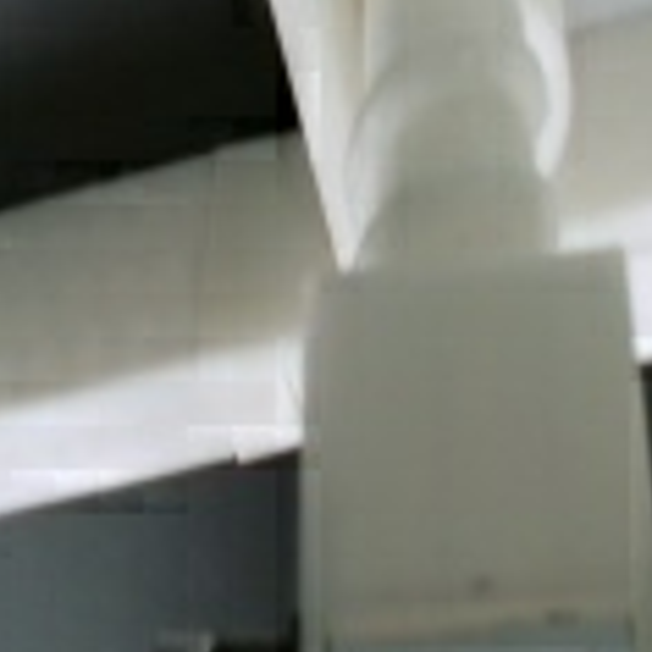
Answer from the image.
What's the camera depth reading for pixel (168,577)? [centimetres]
27.0 centimeters

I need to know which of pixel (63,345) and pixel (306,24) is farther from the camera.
pixel (63,345)

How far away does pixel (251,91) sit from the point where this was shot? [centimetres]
18.2 centimeters

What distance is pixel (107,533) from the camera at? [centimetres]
26.2 centimeters

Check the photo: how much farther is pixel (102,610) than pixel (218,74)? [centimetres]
9.8 centimeters

